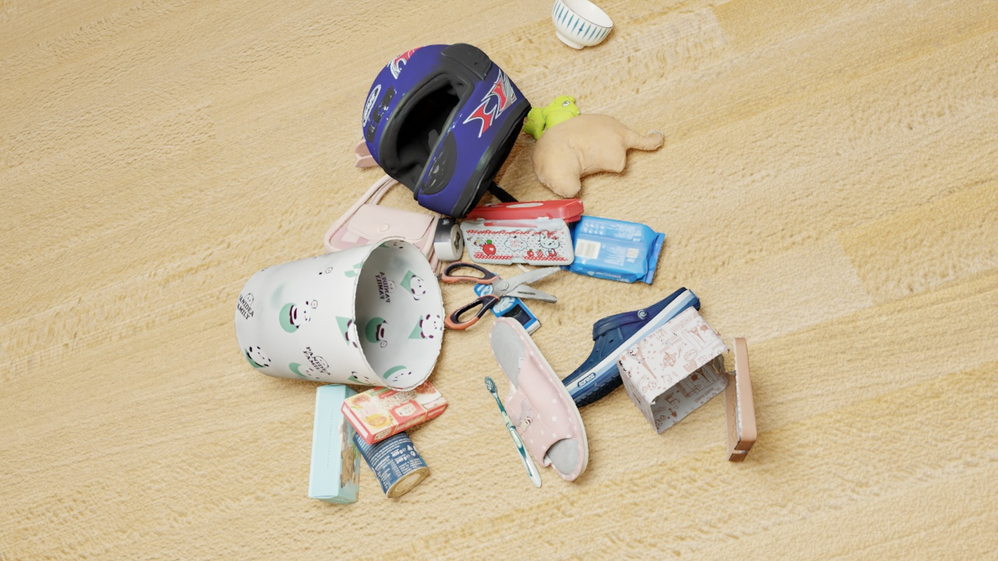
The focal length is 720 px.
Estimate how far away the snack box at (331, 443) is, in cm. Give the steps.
Edges: (340, 384), (332, 503)
True size across the view ~ 18.5 cm
Size in pixels = sqrt((340 - 332)**2 + (503 - 384)**2) = 119 px
Distance from the camera = focal length * true size / size in pixels = 720 * 18.5 / 119 = 111.9 cm
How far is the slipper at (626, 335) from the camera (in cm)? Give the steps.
Edges: (571, 398), (686, 288)
True size across the view ~ 23.5 cm
Size in pixels = sqrt((686 - 571)**2 + (398 - 288)**2) = 159 px
Distance from the camera = focal length * true size / size in pixels = 720 * 23.5 / 159 = 106.4 cm
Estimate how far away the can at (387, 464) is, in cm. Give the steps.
Edges: (356, 432), (395, 497)
True size across the view ~ 11.6 cm
Size in pixels = sqrt((395 - 356)**2 + (497 - 432)**2) = 76 px
Distance from the camera = focal length * true size / size in pixels = 720 * 11.6 / 76 = 109.9 cm
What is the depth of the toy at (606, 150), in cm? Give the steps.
Edges: (550, 190), (661, 133)
True size across the view ~ 21.2 cm
Size in pixels = sqrt((661 - 550)**2 + (190 - 133)**2) = 125 px
Distance from the camera = focal length * true size / size in pixels = 720 * 21.2 / 125 = 122.1 cm
